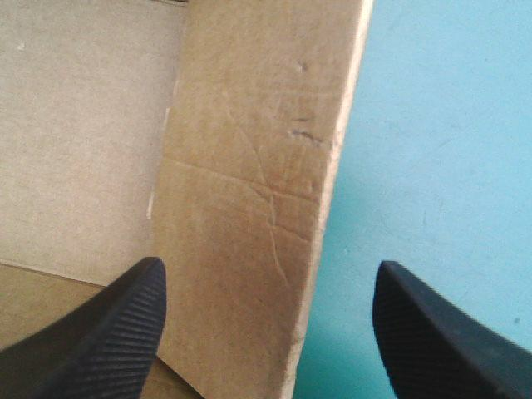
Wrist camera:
Robot self-check: advance 10 inches in gripper direction; still short of the teal-green cover at pixel (449, 126)? Write 1 for yes and 0 for no.
0
Is the teal-green cover at pixel (449, 126) further left than the gripper is? Write 1 for yes and 0 for no.
0
vertical gripper-frame offset to the teal-green cover at pixel (449, 126) in inches? Reply in plain English.
About 0.9 inches up.
